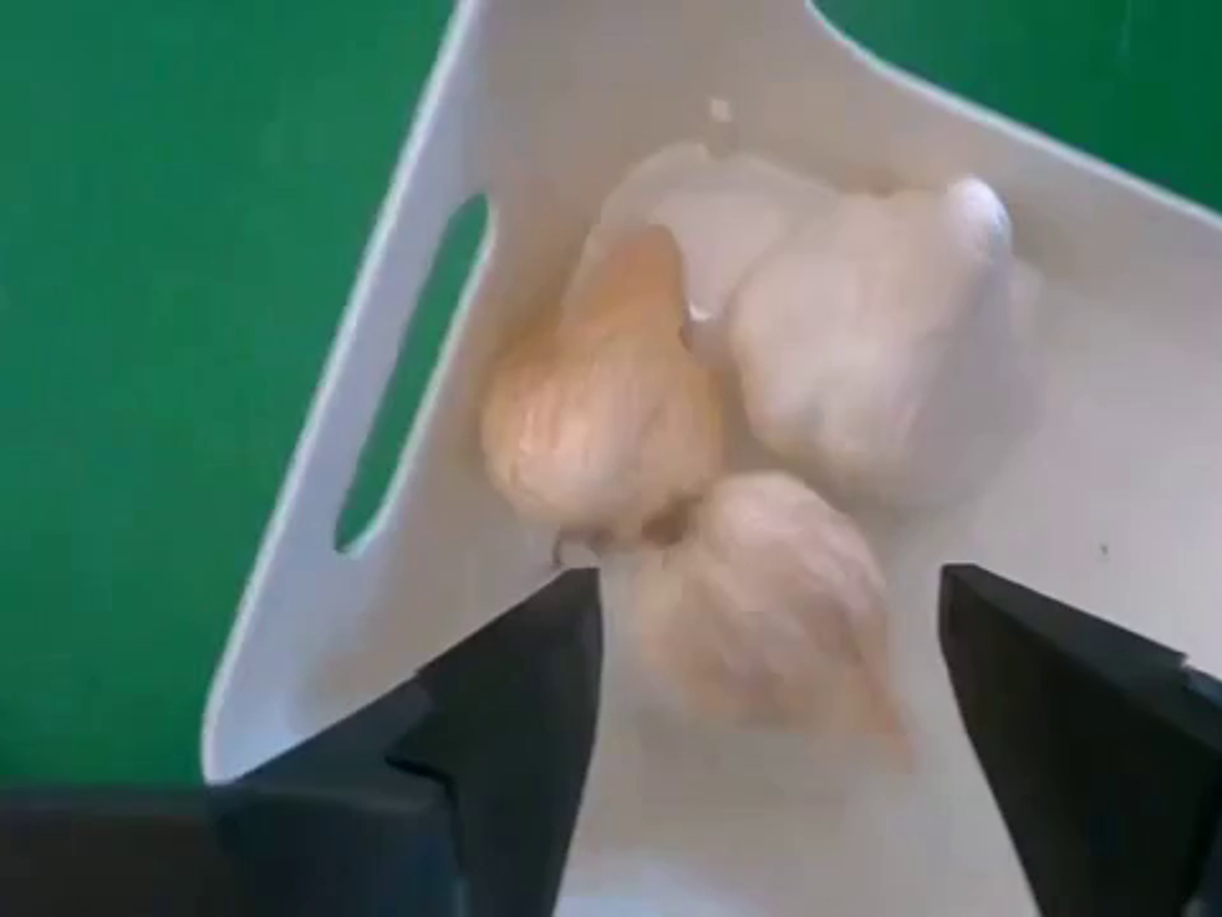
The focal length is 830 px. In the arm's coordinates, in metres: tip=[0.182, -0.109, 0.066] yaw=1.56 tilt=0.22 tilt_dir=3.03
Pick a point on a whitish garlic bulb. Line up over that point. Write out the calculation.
Whitish garlic bulb: at (759, 597)
Going straight down, the gripper lands at: (749, 566)
Offset right in the picture ≈ 0.001 m
Offset up in the picture ≈ -0.005 m
Picture right, in the arm's axes = (cos(yaw), sin(yaw)) = (cos(1.56), sin(1.56)) = (0.011, 1.000)
Picture up, in the arm's axes = (-sin(yaw), cos(yaw)) = (-1.000, 0.011)
Move = offset right * picture right + offset up * picture up = 0.001 * (0.011, 1.000) + (-0.005) * (-1.000, 0.011) = (0.005, 0.001) m
Goal = tip + move = (0.182, -0.109) + (0.005, 0.001) = (0.187, -0.108) m
Length of the move = sqrt(0.005^2 + 0.001^2) = 0.005 m
Lined up before the move (within 0.02 m)? 0.005 < 0.02, so yes
